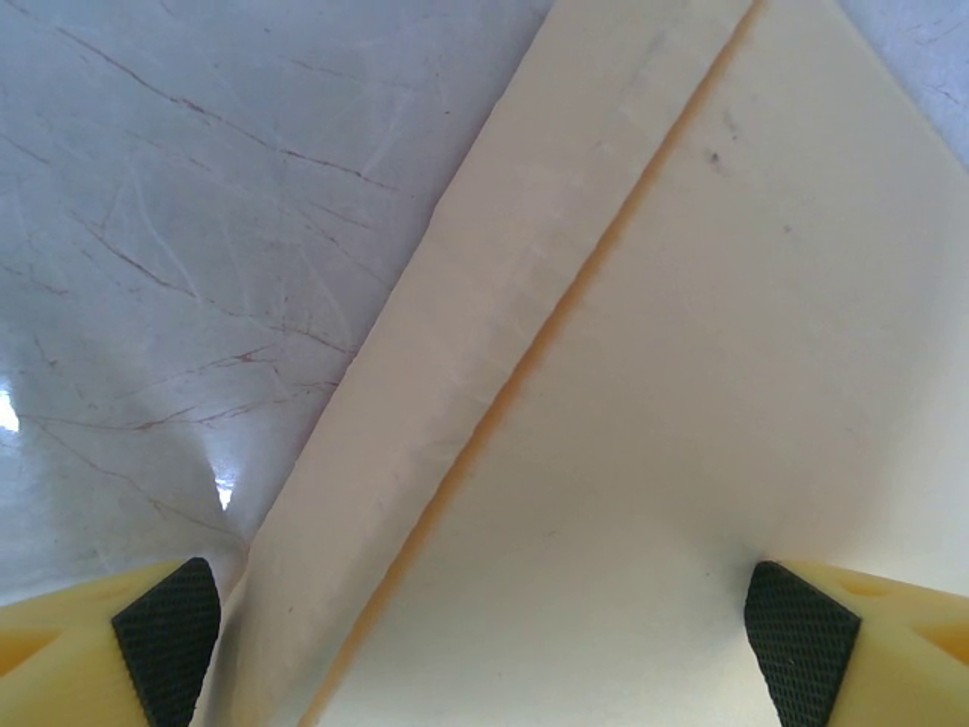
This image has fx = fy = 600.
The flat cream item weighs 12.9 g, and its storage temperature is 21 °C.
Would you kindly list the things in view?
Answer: Veined surface, flat cream item, two gripper fingers
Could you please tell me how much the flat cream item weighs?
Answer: 12.9 g
Straight-line distance, gripper fingertips to the spot at pixel (682, 379)? Roughly is fine. Answer in a sentence.
Answer: That's about 5 centimeters.
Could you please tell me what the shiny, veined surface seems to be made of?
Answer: It seems to be made of polished marble or a similar stone.
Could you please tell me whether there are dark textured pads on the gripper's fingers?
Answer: Yes, there are.
